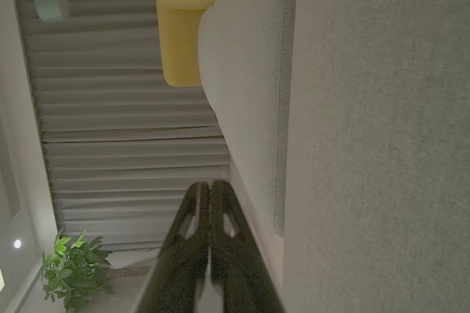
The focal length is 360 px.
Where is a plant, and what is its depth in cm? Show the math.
Pixel: (76, 266)
Endpoints: (42, 280), (105, 274)
Span in the image = sqrt((105 - 42)^2 + (280 - 274)^2) = 63 px
True span: about 58.2 cm
Depth = focal length * true span / span in the image = 360 * 58.2 / 63 = 332.6 cm
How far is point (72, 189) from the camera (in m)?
4.046
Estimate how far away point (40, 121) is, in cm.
377.1
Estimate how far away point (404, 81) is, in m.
0.176
